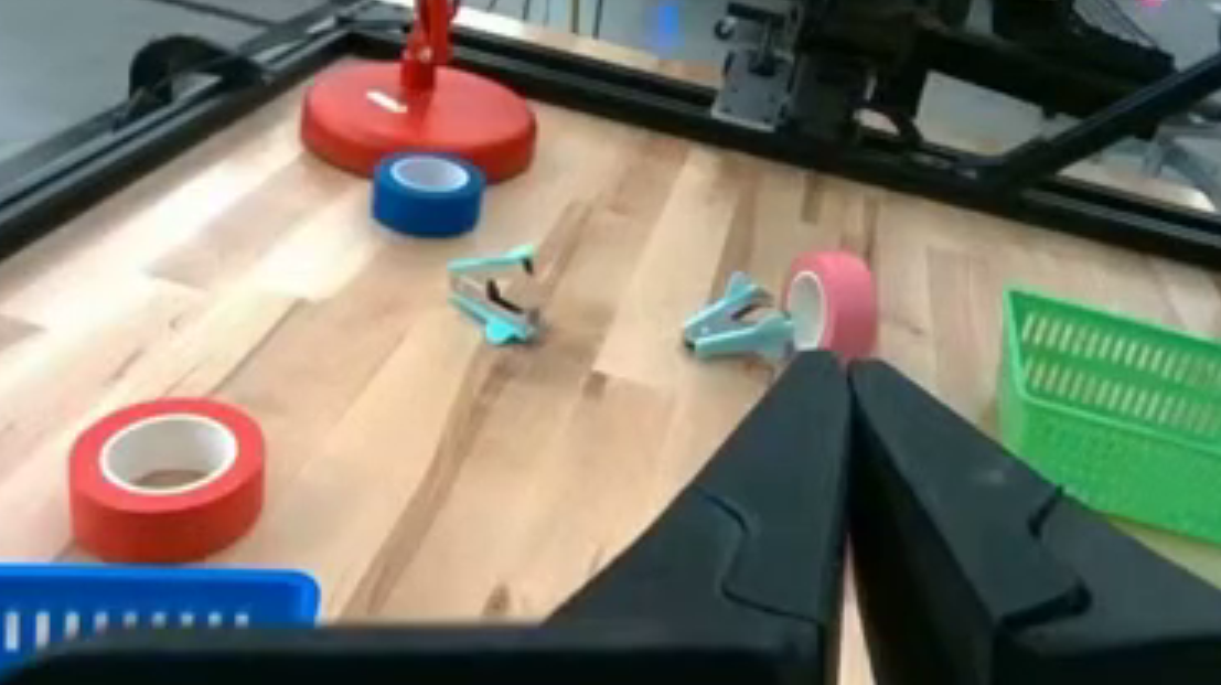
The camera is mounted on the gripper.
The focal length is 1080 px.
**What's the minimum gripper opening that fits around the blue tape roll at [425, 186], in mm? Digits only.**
59

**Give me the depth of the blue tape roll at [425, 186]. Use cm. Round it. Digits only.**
62

